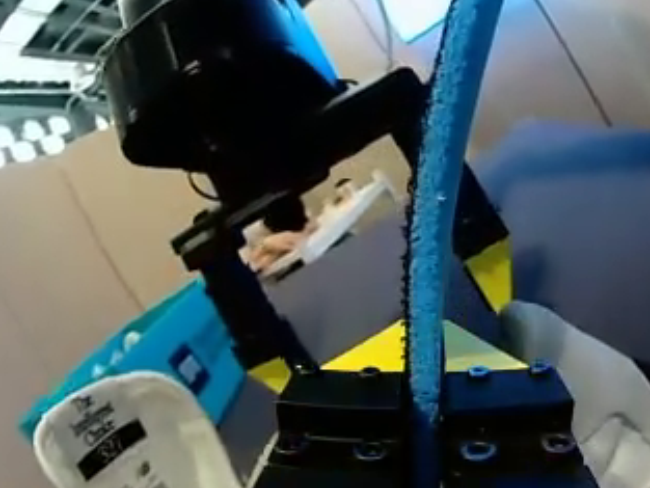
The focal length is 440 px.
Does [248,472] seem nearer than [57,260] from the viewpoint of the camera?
Yes

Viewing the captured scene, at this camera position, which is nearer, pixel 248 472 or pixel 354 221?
pixel 248 472

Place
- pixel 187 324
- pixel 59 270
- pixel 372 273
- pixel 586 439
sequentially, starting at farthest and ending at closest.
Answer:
pixel 59 270
pixel 372 273
pixel 187 324
pixel 586 439

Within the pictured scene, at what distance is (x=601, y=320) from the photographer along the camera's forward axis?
0.819ft

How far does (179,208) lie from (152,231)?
0.242 meters

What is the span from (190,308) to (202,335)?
0.135 feet

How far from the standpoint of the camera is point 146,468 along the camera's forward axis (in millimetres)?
152

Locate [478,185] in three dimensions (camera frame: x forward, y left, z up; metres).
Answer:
(0.154, -0.057, 0.021)

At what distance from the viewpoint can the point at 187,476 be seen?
6.19 inches

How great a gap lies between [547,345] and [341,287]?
0.615m

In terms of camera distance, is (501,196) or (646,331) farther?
(501,196)

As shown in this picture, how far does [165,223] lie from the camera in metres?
2.621

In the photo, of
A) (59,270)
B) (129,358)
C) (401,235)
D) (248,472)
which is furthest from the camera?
(59,270)

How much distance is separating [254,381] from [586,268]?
44.1 centimetres

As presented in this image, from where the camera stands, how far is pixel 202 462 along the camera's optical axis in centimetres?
15.8

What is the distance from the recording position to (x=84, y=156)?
7.640 feet

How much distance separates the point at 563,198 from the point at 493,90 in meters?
1.665

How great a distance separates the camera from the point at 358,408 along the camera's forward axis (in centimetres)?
7.8

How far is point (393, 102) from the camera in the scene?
0.158 metres

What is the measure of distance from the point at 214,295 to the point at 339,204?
1.825 m

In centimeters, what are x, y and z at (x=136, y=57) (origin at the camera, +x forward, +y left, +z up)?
(11.0, 5.7, 4.9)

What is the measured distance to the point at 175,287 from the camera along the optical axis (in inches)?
102.33

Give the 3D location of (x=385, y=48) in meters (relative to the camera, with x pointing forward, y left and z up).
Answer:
(2.078, -0.287, 0.995)
